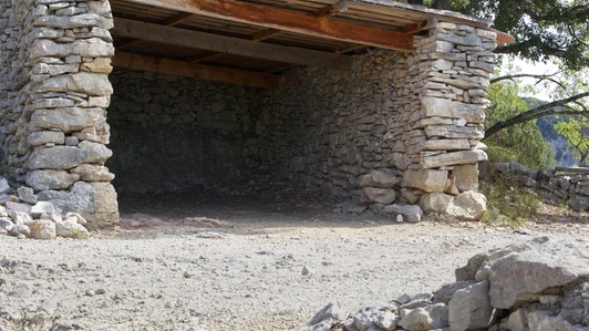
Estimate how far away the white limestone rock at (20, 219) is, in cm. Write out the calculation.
Endpoints: (11, 216), (33, 219)
Actual size ~ 19.8 cm
Size in pixels = sqrt((33 - 11)**2 + (219 - 216)**2) = 22 px
Focal length ~ 780 px
Depth = focal length * actual size / size in pixels = 780 * 19.8 / 22 = 702.0 cm
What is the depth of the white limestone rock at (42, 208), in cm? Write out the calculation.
Endpoints: (29, 212), (54, 206)
Actual size ~ 23.1 cm
Size in pixels = sqrt((54 - 29)**2 + (212 - 206)**2) = 26 px
Depth = focal length * actual size / size in pixels = 780 * 23.1 / 26 = 693.0 cm
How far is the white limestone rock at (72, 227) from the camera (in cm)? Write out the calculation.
Endpoints: (55, 229), (87, 229)
Actual size ~ 28.6 cm
Size in pixels = 87 - 55 = 32 px
Depth = focal length * actual size / size in pixels = 780 * 28.6 / 32 = 697.1 cm
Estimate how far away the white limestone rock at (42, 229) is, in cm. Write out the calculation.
Endpoints: (29, 229), (56, 229)
Actual size ~ 23.4 cm
Size in pixels = 56 - 29 = 27 px
Depth = focal length * actual size / size in pixels = 780 * 23.4 / 27 = 676.0 cm
